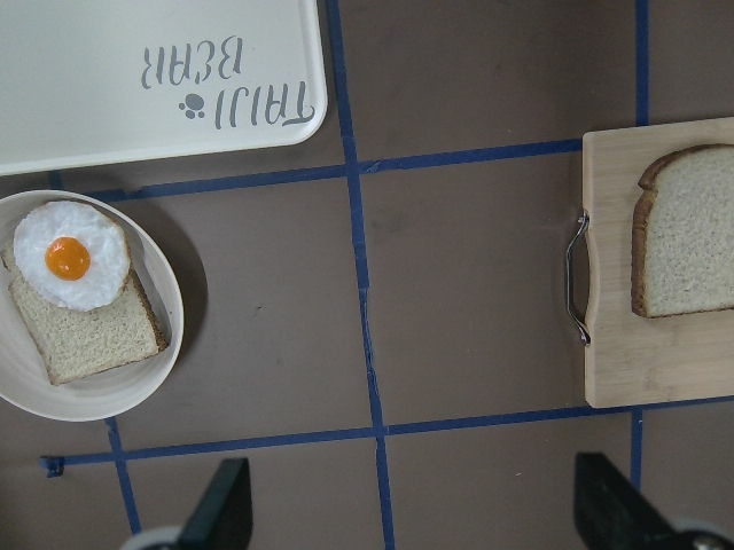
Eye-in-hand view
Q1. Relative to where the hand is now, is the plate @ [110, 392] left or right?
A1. Left

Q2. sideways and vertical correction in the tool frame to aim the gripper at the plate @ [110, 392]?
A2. 0.243 m left; 0.081 m down

